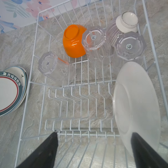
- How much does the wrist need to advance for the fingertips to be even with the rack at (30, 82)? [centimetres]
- The rack at (30, 82): 18.7 cm.
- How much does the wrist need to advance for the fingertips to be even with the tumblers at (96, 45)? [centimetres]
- The tumblers at (96, 45): 18.8 cm.
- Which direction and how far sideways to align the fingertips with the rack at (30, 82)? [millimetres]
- I'd say 183 mm left.
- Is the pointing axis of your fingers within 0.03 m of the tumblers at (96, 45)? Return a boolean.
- false
